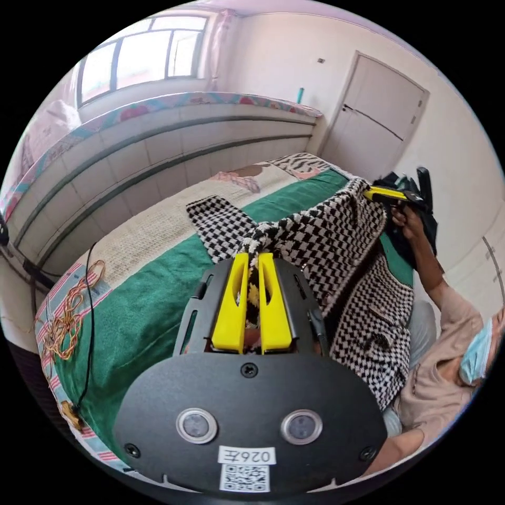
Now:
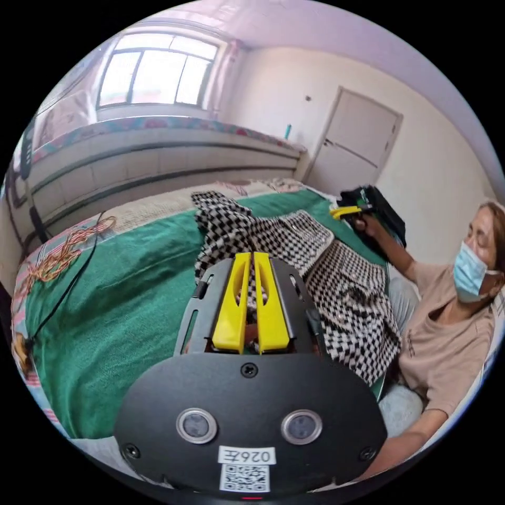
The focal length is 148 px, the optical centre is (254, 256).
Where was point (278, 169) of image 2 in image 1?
[292, 138]
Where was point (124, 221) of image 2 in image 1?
[113, 265]
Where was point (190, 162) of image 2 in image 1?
[186, 146]
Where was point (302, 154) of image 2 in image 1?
[318, 119]
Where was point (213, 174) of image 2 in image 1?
[216, 154]
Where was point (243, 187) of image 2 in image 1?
[253, 178]
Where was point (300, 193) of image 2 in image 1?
[323, 177]
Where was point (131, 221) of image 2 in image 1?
[121, 265]
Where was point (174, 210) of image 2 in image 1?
[169, 238]
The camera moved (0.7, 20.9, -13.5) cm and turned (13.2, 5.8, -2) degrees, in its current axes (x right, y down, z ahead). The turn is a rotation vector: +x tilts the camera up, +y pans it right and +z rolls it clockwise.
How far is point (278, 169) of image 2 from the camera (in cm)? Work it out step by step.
Match in image 1: (292, 138)
Lens distortion: too large to triangulate
Depth by eye ~ 220.3 cm
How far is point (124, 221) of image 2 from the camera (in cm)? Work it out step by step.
Match in image 1: (113, 265)
Lens distortion: too large to triangulate
Depth by eye ~ 40.6 cm
